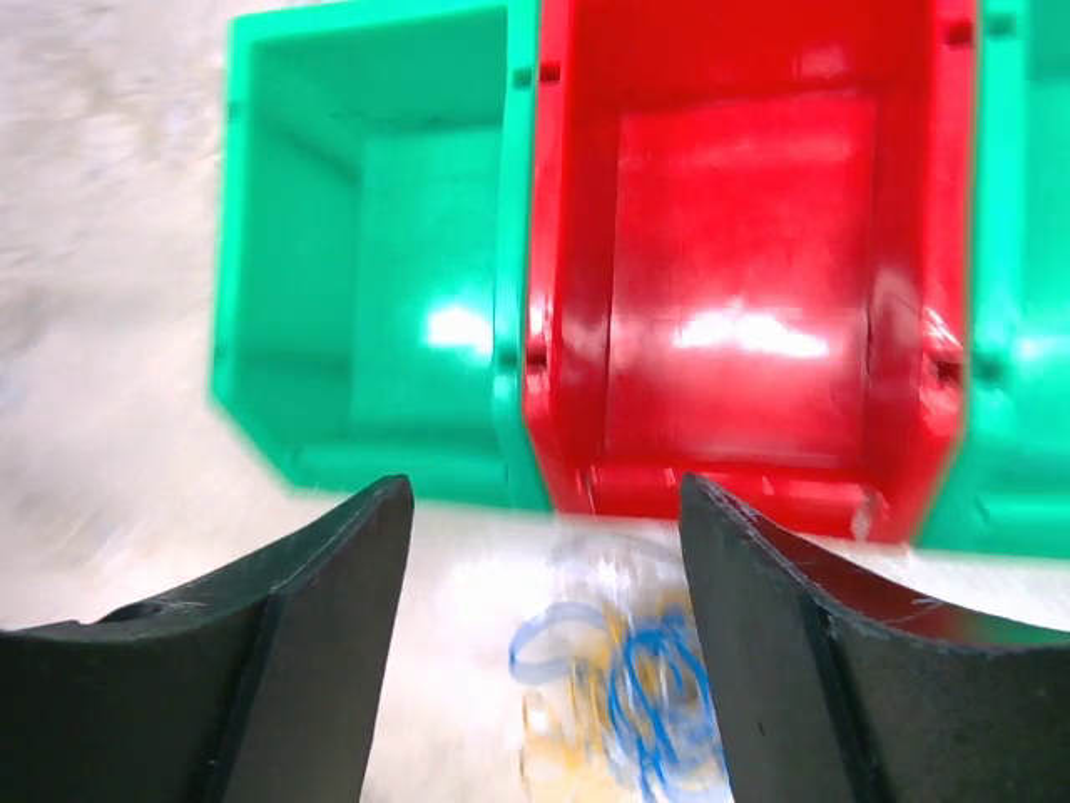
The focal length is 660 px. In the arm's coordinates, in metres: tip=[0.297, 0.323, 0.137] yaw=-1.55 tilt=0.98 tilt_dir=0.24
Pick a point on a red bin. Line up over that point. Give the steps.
Red bin: pixel (748, 209)
Spot straight below the gripper: (617, 480)
Offset right in the image ≈ 0.045 m
Offset up in the image ≈ 0.105 m
Image right, in the arm's axes = (cos(yaw), sin(yaw)) = (cos(-1.55), sin(-1.55)) = (0.021, -1.000)
Image up, in the arm's axes = (-sin(yaw), cos(yaw)) = (1.000, 0.021)
Move = offset right × image right + offset up × image up = 0.045 × (0.021, -1.000) + 0.105 × (1.000, 0.021) = (0.106, -0.043) m
Goal = tip + move = (0.297, 0.323) + (0.106, -0.043) = (0.403, 0.280) m
Distance to move = √(0.106² + (-0.043)²) = 0.114 m
Lined up before the move (within 0.02 m)? 0.114 ≥ 0.02, so no
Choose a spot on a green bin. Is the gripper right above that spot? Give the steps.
Green bin: pixel (380, 116)
Spot straight below the gripper: (617, 480)
Offset right in the image ≈ -0.109 m
Offset up in the image ≈ 0.157 m
Image right, in the arm's axes = (cos(yaw), sin(yaw)) = (cos(-1.55), sin(-1.55)) = (0.021, -1.000)
Image up, in the arm's axes = (-sin(yaw), cos(yaw)) = (1.000, 0.021)
Move = offset right × image right + offset up × image up = -0.109 × (0.021, -1.000) + 0.157 × (1.000, 0.021) = (0.155, 0.112) m
Goal = tip + move = (0.297, 0.323) + (0.155, 0.112) = (0.452, 0.435) m
Distance to move = √(0.155² + 0.112²) = 0.191 m
Lined up (within 0.02 m)? 0.191 ≥ 0.02, so no
